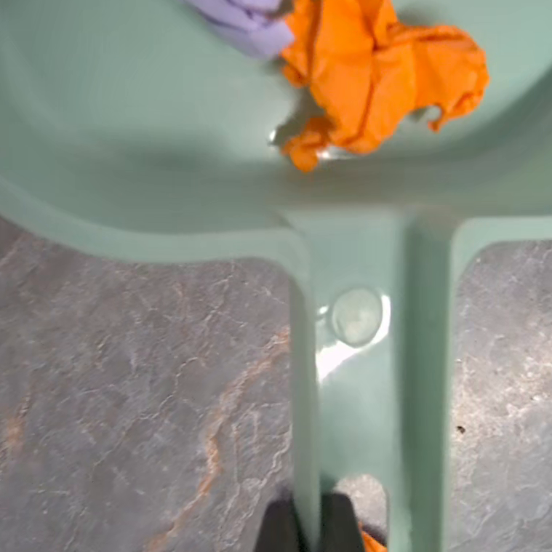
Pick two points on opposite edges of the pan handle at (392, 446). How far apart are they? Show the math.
True size: about 2.7 cm
Edge pixels: (293, 444), (448, 448)
Size in pixels = sqrt((448 - 293)^2 + (448 - 444)^2) = 155 px
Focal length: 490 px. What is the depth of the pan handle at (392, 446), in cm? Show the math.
Depth = focal length * true size / size in pixels = 490 * 2.7 / 155 = 8.5 cm
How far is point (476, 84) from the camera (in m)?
0.105
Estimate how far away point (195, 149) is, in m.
0.100
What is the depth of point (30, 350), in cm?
27.0
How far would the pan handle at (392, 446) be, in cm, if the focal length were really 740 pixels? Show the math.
Depth = focal length * true size / size in pixels = 740 * 2.7 / 155 = 12.9 cm
